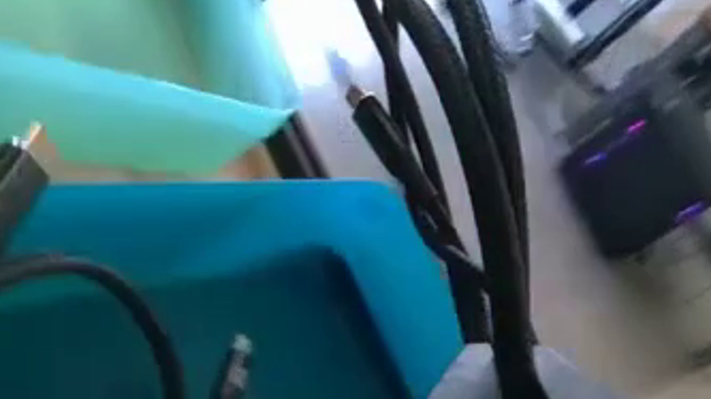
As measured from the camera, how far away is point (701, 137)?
8.169 feet

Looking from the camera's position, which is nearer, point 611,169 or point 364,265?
point 364,265

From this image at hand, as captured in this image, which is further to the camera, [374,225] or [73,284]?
[374,225]

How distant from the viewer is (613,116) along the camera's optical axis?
290.1 cm

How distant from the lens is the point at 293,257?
1.224 ft

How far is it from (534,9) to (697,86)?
3.110ft

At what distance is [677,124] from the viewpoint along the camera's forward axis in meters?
2.554

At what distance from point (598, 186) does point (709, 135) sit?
0.466 m

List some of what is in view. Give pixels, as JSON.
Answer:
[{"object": "cable coil", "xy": [500, 323]}]

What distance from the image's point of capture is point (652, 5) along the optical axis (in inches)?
125.99

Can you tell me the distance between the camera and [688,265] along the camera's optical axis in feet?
9.193

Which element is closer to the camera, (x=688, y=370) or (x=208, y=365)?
(x=208, y=365)

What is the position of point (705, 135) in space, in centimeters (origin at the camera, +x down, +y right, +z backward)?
(-24.7, 132.9, -249.9)

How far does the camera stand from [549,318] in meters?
2.163

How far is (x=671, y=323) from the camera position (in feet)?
8.834

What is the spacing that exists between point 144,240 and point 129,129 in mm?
58

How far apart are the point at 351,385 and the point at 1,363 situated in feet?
0.521

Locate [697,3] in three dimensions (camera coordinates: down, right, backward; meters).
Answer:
(-0.967, 1.674, -3.271)
